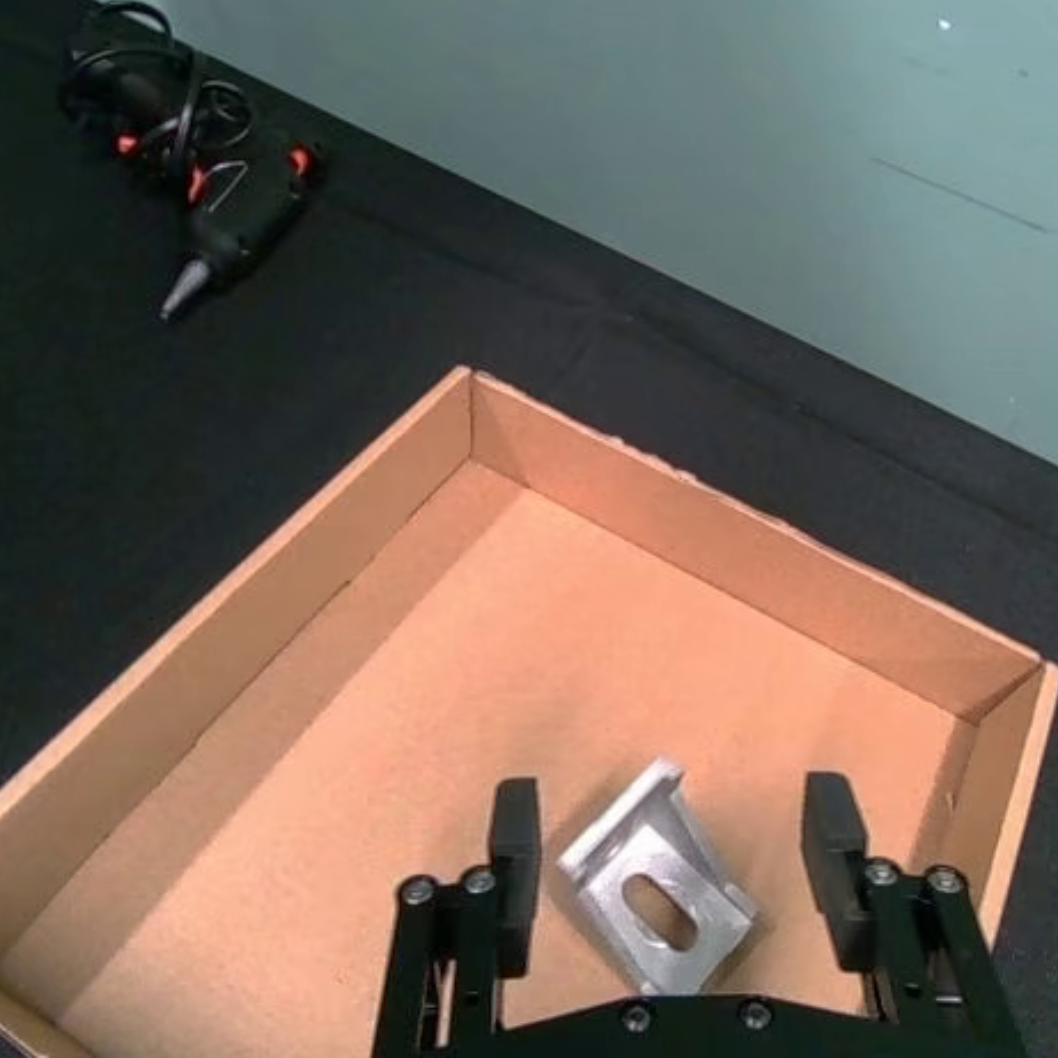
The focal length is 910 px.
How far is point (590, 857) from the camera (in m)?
0.202
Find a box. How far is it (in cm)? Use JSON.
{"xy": [506, 597], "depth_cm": 28.3}
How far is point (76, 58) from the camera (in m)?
0.364
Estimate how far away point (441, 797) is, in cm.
24.1
